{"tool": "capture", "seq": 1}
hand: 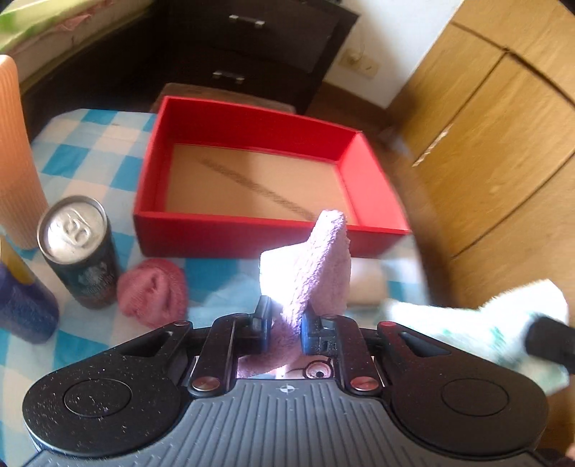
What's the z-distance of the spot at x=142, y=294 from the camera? 0.176 m
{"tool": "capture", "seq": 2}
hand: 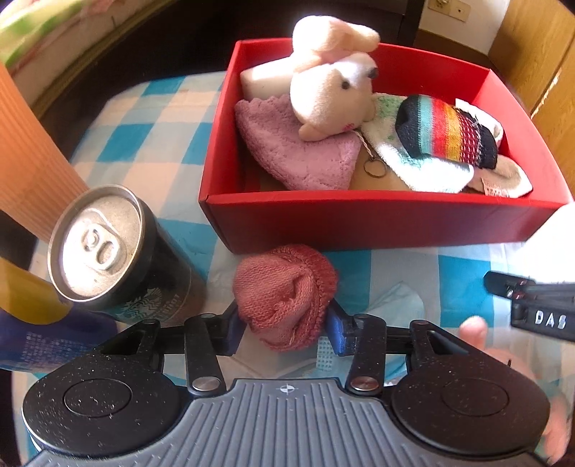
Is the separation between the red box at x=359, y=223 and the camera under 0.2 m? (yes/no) yes
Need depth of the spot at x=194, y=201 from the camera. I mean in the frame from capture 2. 0.204 m
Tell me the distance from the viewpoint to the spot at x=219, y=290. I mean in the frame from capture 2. 0.175 m
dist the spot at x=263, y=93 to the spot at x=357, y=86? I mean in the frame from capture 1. 0.582 m
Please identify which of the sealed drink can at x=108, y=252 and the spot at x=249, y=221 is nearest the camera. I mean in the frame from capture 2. the sealed drink can at x=108, y=252
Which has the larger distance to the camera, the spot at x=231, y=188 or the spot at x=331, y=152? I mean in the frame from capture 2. the spot at x=331, y=152
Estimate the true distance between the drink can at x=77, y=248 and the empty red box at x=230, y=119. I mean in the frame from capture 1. 0.256 m
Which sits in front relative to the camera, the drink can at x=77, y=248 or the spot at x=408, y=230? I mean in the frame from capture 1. the drink can at x=77, y=248
